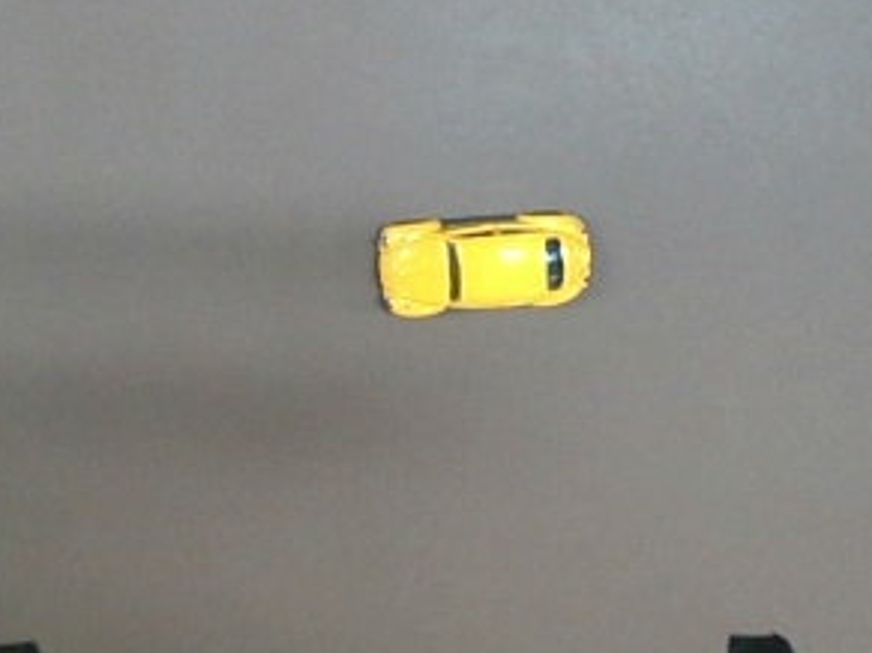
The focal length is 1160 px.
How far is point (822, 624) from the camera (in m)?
0.625
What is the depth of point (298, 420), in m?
0.608
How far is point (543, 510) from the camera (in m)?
0.616
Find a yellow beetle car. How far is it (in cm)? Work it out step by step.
Pixel: (525, 259)
Opposite edges: (378, 271), (590, 257)
Size in the image = √((590 − 378)² + (271 − 257)²) = 212 px
Actual size ≈ 10.7 cm
Distance from the camera = focal length × actual size ÷ size in the image = 1160 × 10.7 ÷ 212 = 58.5 cm
